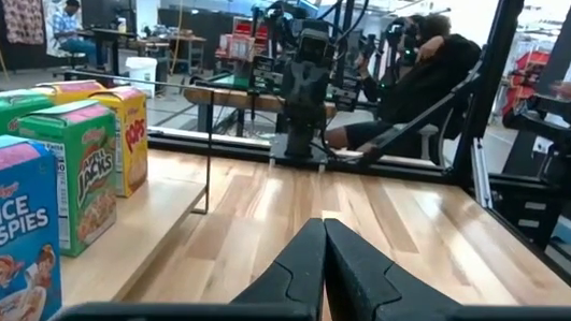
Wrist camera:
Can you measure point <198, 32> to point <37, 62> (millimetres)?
2053

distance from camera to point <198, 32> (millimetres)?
4848

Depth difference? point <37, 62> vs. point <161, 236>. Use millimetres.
4134

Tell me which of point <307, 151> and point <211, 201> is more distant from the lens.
point <307, 151>

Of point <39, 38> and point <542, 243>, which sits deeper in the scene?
point <39, 38>

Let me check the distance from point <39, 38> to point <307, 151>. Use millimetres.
4961

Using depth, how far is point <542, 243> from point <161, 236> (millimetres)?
840

